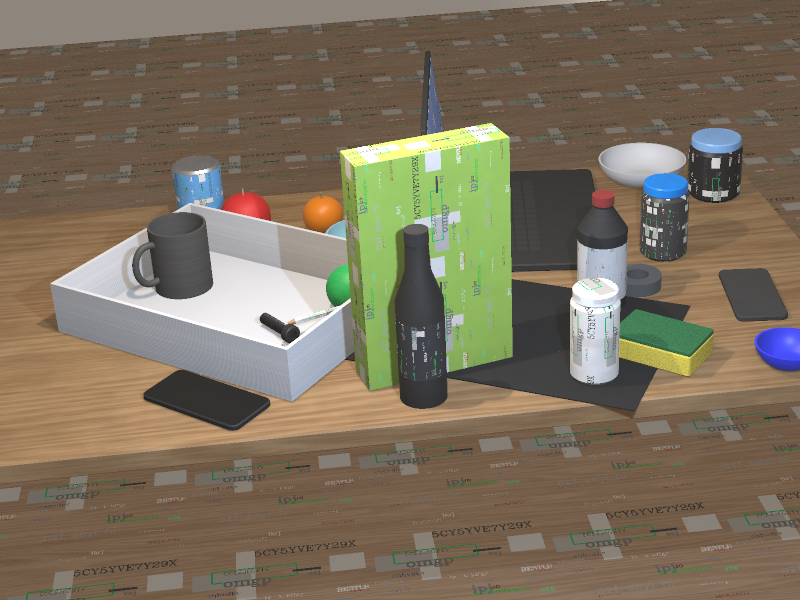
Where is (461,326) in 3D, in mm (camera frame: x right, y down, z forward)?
(78, 34, 1821)

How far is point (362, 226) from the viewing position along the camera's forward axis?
1708 millimetres

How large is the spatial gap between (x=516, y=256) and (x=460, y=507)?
116.2cm

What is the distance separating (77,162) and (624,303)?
344.6 cm

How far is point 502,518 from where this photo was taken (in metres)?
3.103

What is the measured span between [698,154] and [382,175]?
2.444 feet

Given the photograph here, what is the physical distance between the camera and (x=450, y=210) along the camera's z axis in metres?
1.743

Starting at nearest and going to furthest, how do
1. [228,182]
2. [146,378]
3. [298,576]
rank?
[146,378], [298,576], [228,182]

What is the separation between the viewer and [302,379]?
1.811 metres

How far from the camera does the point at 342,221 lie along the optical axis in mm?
2192

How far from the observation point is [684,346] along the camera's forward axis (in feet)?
5.918

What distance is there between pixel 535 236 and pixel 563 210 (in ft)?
0.346

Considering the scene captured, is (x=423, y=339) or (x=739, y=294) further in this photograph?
(x=739, y=294)

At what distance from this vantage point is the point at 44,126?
540.8 centimetres

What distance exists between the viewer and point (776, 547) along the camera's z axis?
116.88 inches

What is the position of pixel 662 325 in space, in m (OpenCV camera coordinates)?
(0.339, 0.033, 1.854)
